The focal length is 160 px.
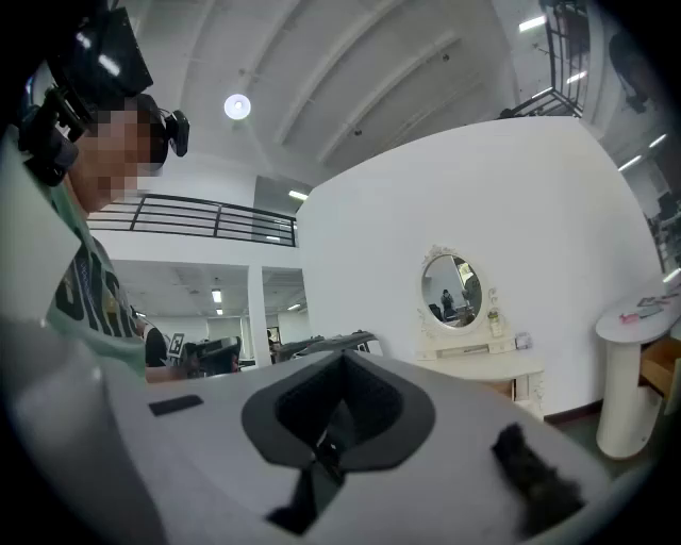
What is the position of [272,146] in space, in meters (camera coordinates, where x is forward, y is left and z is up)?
(3.706, 2.003, 3.655)

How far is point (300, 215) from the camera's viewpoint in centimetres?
331.7

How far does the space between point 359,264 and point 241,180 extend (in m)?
3.784

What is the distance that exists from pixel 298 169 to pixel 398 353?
4917mm

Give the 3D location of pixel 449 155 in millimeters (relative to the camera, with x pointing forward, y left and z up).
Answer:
(1094, -959, 1054)

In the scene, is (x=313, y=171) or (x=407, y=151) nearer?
(x=407, y=151)

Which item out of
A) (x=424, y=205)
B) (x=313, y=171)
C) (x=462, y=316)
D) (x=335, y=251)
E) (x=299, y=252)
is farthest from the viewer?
(x=313, y=171)

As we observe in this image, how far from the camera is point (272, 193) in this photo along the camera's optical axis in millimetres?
3951

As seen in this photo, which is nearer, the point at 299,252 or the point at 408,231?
the point at 408,231

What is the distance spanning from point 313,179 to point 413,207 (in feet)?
12.804

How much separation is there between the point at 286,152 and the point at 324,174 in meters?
1.296

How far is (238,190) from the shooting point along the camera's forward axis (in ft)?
10.456

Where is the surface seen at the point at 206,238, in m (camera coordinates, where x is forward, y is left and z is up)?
(2.209, 2.284, 0.579)

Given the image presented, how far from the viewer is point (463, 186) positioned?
102.4 centimetres

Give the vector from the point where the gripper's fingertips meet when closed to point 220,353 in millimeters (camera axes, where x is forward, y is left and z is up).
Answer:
(168, 254, -120)

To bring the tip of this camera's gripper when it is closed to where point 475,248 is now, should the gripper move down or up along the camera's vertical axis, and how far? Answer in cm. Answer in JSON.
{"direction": "up", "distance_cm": 23.3}

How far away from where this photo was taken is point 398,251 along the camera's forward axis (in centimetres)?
148.7

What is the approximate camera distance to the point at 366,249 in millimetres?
1809

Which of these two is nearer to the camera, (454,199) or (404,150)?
(454,199)

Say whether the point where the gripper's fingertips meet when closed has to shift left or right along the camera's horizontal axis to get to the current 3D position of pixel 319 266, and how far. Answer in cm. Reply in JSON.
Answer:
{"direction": "left", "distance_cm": 36.2}

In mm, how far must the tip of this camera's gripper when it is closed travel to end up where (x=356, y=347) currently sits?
1249

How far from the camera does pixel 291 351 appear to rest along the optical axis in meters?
1.650

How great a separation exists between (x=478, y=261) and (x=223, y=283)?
4.502m

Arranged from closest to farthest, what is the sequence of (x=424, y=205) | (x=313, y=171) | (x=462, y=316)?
(x=462, y=316) < (x=424, y=205) < (x=313, y=171)

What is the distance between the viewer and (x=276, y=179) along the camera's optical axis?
3.782 metres

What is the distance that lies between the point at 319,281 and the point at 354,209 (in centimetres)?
123.0

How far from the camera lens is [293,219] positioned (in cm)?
361.7
